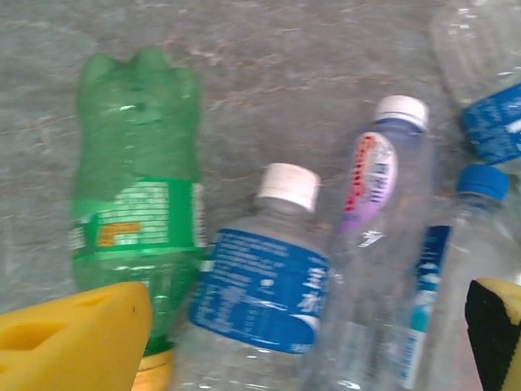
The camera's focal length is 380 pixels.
3D distance between the green plastic bottle at (137, 211) and the Pocari bottle at (517, 121) ... 23.3 cm
the green plastic bottle at (137, 211) vs the Pocari bottle at (517, 121) nearer camera ... the green plastic bottle
grip width for the blue label at (260, 294) ... 5.7 cm
